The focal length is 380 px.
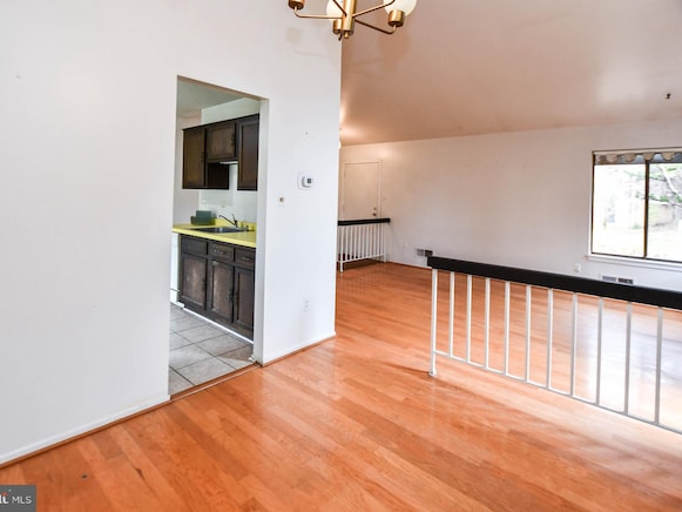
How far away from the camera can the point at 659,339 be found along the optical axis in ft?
6.69

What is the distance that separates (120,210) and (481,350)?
3.03m

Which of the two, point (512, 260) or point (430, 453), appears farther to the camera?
point (512, 260)

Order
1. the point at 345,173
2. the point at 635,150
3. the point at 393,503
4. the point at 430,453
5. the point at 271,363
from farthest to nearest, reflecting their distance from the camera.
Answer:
1. the point at 345,173
2. the point at 635,150
3. the point at 271,363
4. the point at 430,453
5. the point at 393,503

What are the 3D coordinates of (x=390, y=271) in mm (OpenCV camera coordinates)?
(905, 293, 7147)

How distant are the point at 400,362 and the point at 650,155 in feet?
15.7

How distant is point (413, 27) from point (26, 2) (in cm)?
363

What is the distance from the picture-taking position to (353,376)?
2882mm

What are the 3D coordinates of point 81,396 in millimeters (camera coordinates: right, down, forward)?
(-1413, 763, 2042)

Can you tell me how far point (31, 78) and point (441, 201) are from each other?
21.3 ft

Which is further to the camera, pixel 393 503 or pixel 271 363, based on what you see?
pixel 271 363

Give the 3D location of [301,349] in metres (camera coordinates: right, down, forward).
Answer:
(-0.35, 0.81, 3.31)

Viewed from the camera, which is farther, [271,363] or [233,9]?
[271,363]

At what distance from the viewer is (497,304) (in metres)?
5.05

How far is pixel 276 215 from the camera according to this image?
2979 millimetres

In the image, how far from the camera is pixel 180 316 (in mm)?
4089

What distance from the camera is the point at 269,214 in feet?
9.60

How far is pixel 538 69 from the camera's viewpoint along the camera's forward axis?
4591 mm

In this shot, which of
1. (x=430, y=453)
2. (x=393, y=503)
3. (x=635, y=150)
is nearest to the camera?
(x=393, y=503)

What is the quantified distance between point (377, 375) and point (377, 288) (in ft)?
9.67

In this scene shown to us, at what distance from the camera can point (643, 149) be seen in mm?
5298

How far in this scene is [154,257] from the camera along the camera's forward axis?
229 centimetres

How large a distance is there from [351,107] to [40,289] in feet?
18.7
